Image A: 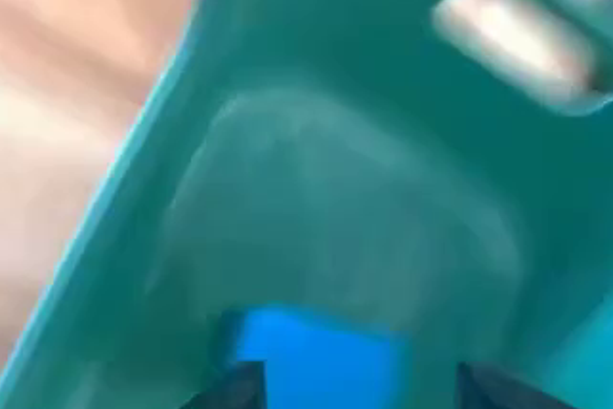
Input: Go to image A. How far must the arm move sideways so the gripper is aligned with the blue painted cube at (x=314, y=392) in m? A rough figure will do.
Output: 0.01 metres to the left
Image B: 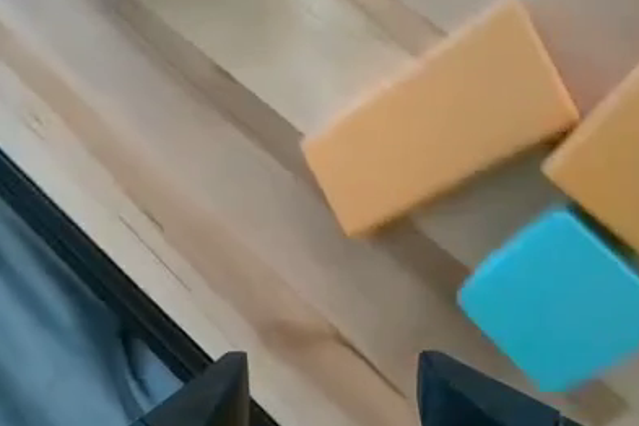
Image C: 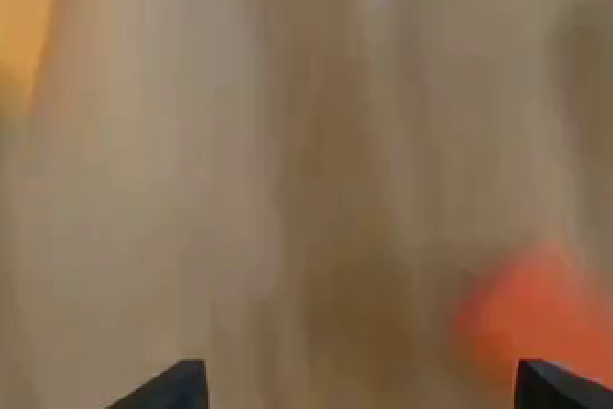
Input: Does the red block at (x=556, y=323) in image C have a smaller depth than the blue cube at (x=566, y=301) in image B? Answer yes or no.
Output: no
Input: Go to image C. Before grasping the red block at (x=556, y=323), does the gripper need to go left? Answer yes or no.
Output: no
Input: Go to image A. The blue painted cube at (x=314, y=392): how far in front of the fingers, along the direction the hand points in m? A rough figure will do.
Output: 0.04 metres
